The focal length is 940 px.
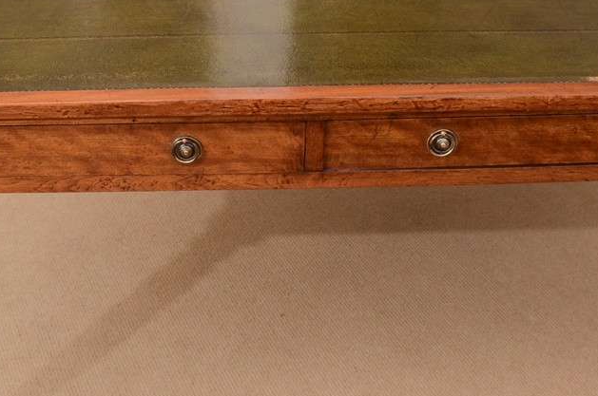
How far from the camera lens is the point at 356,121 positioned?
1.53m

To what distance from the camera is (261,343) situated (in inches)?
87.2

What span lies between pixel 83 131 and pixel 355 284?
1.06 m

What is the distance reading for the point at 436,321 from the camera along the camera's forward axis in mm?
2279

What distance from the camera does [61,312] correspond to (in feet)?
7.50

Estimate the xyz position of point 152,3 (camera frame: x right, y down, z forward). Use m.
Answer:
(-0.28, -0.37, 1.76)

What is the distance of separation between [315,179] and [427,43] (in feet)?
1.00

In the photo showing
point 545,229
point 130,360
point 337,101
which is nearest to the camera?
point 337,101

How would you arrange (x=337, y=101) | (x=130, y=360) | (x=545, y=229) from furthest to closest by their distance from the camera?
(x=545, y=229), (x=130, y=360), (x=337, y=101)

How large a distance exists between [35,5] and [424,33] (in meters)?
0.72

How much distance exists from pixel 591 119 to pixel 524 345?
32.2 inches

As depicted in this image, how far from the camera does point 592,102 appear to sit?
4.91ft

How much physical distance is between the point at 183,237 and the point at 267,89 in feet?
3.64

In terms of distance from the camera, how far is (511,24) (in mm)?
1689

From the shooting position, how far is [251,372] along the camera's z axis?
2139mm

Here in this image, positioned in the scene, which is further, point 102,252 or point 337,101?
point 102,252

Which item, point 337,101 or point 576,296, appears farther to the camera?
point 576,296

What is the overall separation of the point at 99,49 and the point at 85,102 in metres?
0.18

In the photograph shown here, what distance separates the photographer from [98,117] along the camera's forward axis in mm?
1471

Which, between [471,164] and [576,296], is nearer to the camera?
[471,164]

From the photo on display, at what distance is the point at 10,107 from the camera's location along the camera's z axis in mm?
1438

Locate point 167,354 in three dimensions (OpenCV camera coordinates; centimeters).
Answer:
(-30, 36, 218)

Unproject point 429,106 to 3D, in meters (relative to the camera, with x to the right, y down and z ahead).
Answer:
(0.20, -0.14, 1.48)
